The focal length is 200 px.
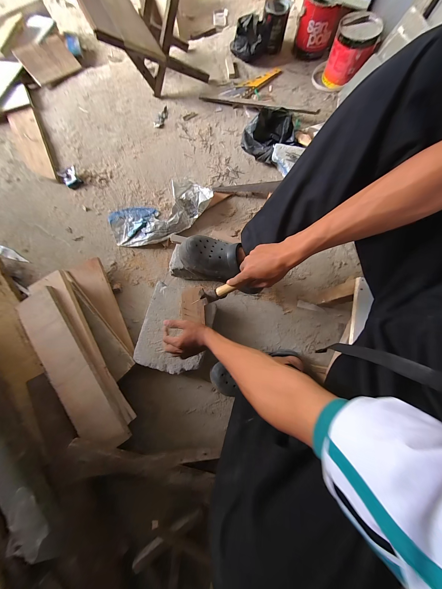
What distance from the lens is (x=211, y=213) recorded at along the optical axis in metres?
0.768

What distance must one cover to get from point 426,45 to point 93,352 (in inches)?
32.01

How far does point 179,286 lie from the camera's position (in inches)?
27.60

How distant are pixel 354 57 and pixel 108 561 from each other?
5.943ft

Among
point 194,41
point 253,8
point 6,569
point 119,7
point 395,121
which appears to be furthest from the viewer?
point 253,8

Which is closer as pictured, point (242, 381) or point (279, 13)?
point (242, 381)

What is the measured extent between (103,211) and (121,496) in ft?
2.920

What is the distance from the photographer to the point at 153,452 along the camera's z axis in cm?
54.1

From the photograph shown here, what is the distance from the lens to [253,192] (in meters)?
0.765

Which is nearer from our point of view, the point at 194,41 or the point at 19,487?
the point at 19,487

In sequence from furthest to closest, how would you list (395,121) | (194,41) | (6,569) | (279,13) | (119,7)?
(194,41)
(279,13)
(119,7)
(6,569)
(395,121)

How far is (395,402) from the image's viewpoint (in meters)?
0.177

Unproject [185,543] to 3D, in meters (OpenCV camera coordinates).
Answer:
(-0.087, 0.616, 0.501)

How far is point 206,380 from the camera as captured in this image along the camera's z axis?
2.071 feet

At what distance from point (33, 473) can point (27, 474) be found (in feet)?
0.062

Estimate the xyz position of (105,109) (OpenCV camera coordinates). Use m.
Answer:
(-0.480, -0.773, 0.843)

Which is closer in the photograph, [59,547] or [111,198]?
[59,547]

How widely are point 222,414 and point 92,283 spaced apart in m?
0.584

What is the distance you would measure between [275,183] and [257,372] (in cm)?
68.5

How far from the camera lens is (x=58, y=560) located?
0.514 metres

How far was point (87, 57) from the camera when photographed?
3.049 feet

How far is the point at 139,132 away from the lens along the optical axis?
2.702 ft

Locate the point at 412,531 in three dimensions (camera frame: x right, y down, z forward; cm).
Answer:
(11.5, 14.2, 12.2)
